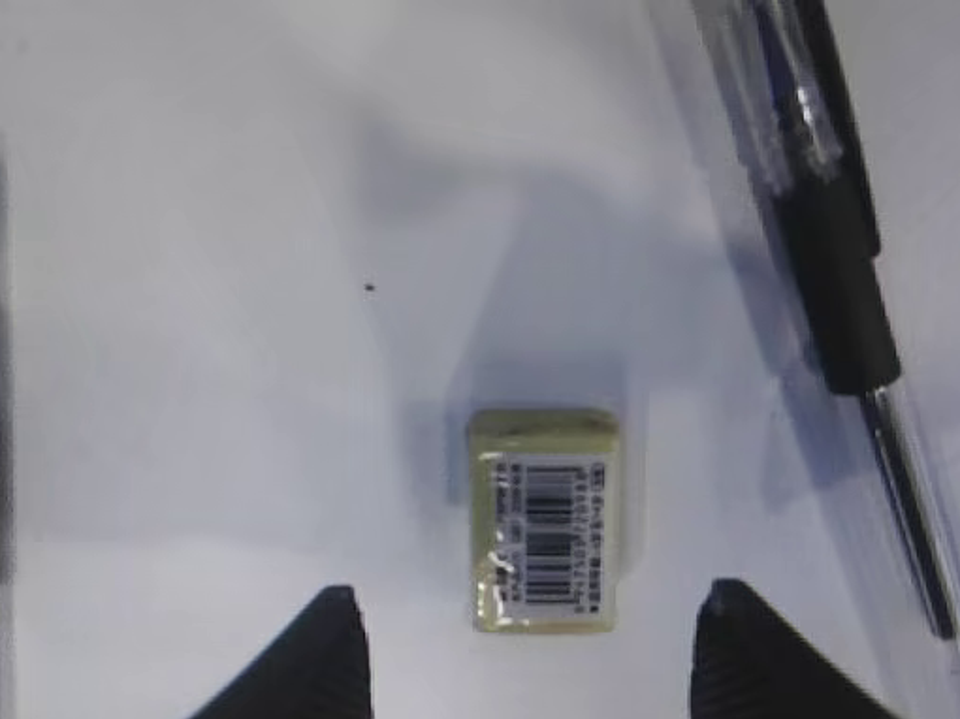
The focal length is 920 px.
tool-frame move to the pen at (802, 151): right: 3.6cm; up: 5.5cm; forward: 2.1cm
